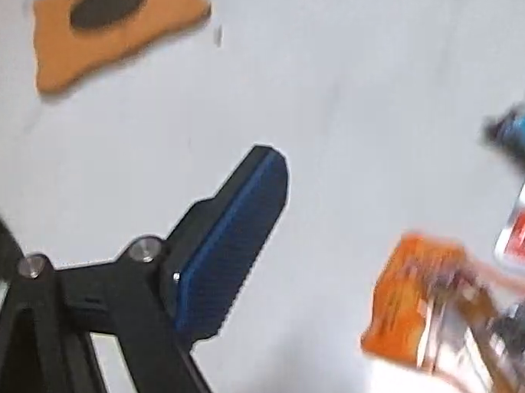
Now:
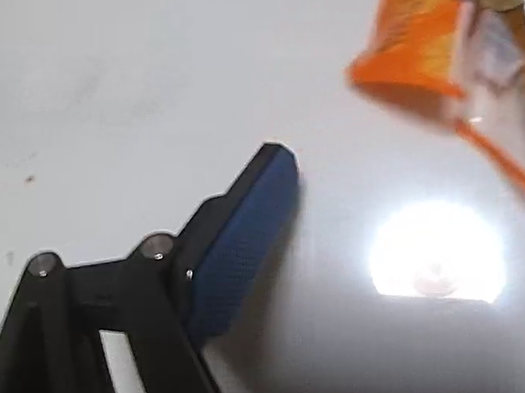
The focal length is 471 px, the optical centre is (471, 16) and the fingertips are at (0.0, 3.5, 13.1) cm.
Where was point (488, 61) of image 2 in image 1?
[448, 332]
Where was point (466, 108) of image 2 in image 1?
[437, 361]
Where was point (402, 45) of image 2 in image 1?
[392, 334]
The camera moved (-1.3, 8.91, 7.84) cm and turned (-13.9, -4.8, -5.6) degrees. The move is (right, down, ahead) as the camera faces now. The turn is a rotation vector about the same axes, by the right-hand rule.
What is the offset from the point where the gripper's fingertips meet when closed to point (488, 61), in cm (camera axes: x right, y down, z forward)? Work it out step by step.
In image 1: (448, 332)
Lens distortion: too large to triangulate
Estimated depth ≈ 14.3 cm
Right of the camera = (x - centre x) · depth / focal length = (488 - 471) · 14.3 / 471 = 0.5 cm
Down from the camera = (y - centre y) · depth / focal length = (61 - 16) · 14.3 / 471 = 1.4 cm
From the fingertips = (right, down, depth) - fingertips = (0.5, 1.4, 14.3) - (0.0, 3.5, 13.1) = (0.5, -2.1, 1.2) cm
Between the fingers? no
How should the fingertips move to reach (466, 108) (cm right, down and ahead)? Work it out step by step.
In image 1: (437, 361)
Lens distortion: too large to triangulate
Estimated depth ≈ 14.4 cm
Right of the camera = (x - centre x) · depth / focal length = (466 - 471) · 14.4 / 471 = -0.2 cm
Down from the camera = (y - centre y) · depth / focal length = (108 - 16) · 14.4 / 471 = 2.8 cm
From the fingertips = (right, down, depth) - fingertips = (-0.2, 2.8, 14.4) - (0.0, 3.5, 13.1) = (-0.2, -0.7, 1.3) cm
Between the fingers? maybe
